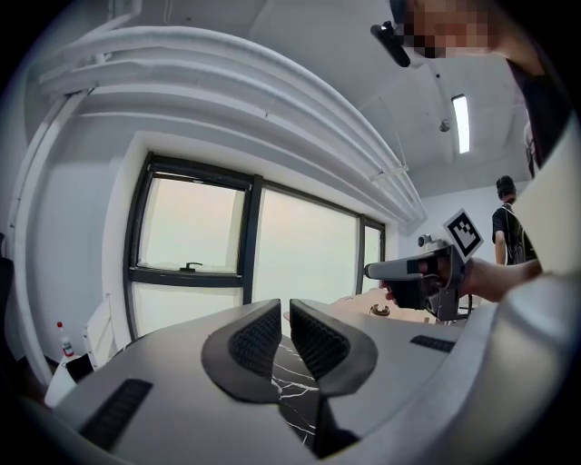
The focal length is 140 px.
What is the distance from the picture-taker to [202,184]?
3.165 ft

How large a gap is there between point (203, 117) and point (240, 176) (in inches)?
20.87

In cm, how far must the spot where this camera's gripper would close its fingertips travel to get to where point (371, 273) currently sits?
12.9

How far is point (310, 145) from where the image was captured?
3.404 feet

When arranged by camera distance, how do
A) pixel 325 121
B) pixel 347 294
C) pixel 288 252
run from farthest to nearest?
1. pixel 347 294
2. pixel 288 252
3. pixel 325 121

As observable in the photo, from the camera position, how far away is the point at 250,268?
40.66 inches

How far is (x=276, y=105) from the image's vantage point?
0.644m

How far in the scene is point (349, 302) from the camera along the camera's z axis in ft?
3.485

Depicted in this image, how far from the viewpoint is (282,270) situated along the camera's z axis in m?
1.271

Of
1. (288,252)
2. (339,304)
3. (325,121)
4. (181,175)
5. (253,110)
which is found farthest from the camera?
(288,252)

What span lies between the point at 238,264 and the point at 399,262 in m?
1.084

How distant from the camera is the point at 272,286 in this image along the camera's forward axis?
1.200 metres

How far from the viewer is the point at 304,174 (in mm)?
1085

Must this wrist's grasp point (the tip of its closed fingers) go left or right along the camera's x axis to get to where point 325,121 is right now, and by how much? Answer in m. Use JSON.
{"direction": "right", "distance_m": 0.237}

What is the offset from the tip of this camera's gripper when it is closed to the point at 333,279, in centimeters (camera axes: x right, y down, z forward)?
(55.3, 53.9, 151.6)

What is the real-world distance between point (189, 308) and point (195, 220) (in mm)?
688

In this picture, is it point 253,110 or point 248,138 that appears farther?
point 248,138

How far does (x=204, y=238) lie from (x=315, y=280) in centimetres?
118.2

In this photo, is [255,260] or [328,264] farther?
[328,264]

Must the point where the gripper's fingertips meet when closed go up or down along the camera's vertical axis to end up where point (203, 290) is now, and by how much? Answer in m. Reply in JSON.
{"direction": "down", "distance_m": 0.394}

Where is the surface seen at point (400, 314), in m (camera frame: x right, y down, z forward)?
(0.787, 0.581, 0.717)

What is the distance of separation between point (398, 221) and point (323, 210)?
1932 millimetres

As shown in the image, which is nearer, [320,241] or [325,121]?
[325,121]

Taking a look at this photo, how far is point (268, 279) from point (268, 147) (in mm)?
1093

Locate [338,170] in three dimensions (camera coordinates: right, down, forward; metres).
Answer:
(0.515, -0.652, 1.317)

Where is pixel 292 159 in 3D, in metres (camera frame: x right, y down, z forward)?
(0.030, -0.597, 1.038)

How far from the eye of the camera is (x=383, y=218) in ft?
6.951
